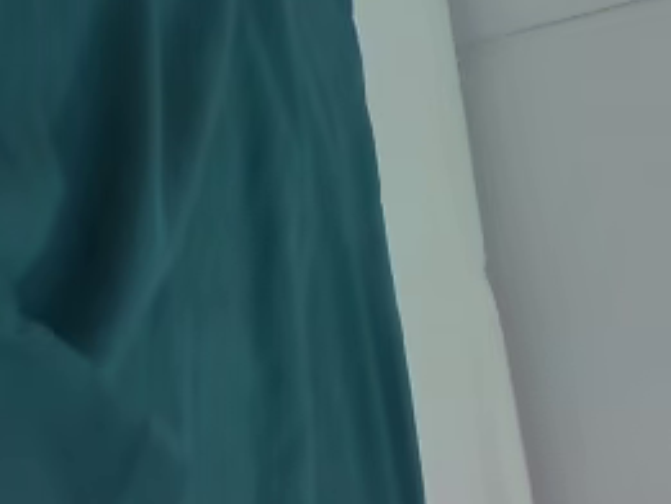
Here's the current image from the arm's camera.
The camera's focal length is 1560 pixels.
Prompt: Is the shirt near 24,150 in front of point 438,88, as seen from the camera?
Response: yes

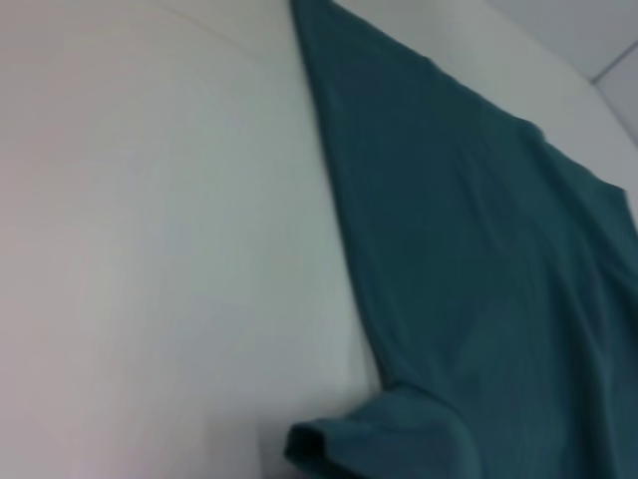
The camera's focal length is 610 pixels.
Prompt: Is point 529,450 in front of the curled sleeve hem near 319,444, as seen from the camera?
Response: no

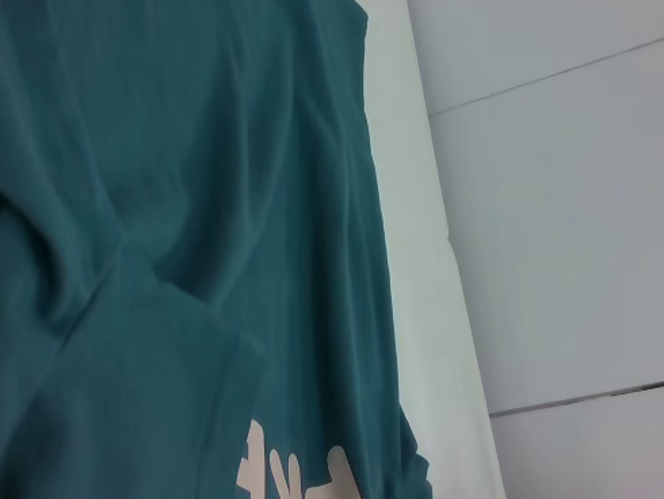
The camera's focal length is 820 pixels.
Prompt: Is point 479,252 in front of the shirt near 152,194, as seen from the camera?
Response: no

